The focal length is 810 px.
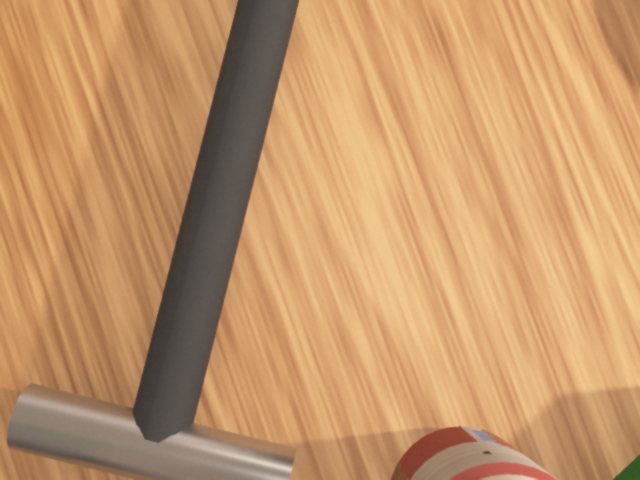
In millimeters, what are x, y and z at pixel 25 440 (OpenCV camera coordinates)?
(-114, 77, 313)

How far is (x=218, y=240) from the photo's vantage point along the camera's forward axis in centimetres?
32.0

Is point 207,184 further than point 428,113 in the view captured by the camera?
No

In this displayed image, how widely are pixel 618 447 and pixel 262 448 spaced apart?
0.148m

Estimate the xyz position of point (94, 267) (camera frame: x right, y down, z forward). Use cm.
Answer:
(-9.5, 1.2, 34.3)

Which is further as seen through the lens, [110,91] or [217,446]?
[110,91]

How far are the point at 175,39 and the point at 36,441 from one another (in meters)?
0.175

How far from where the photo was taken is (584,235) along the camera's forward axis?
1.130 ft

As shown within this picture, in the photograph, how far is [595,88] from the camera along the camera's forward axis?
0.349 m

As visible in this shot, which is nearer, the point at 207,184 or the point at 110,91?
the point at 207,184

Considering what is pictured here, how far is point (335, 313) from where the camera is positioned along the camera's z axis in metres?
0.342

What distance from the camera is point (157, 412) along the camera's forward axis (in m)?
0.313

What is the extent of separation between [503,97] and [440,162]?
3.9cm

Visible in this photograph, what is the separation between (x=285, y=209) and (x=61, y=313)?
104 mm

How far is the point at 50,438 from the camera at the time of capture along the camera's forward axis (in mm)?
311

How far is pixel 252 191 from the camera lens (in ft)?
1.134

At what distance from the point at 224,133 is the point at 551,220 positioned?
0.468 ft

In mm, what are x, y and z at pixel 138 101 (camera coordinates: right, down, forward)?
(-78, -60, 349)

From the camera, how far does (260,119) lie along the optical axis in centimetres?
32.7

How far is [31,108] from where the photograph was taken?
1.143 ft

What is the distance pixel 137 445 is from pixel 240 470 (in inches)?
1.60
